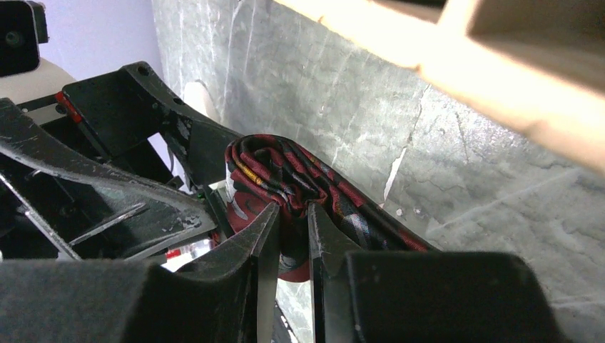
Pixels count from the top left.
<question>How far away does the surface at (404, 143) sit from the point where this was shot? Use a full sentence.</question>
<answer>The estimated depth of the surface at (404, 143) from the camera is 10.7 centimetres.</answer>
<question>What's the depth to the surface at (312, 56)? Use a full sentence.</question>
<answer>The distance between the lens and the surface at (312, 56) is 14.1 centimetres.</answer>
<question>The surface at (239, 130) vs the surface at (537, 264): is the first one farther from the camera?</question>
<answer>yes</answer>
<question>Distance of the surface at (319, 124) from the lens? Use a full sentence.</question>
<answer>The photo places the surface at (319, 124) at a depth of 15.0 centimetres.</answer>
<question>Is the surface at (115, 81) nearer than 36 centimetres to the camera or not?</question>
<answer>yes</answer>
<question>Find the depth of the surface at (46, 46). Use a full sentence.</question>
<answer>The photo places the surface at (46, 46) at a depth of 44.3 centimetres.</answer>
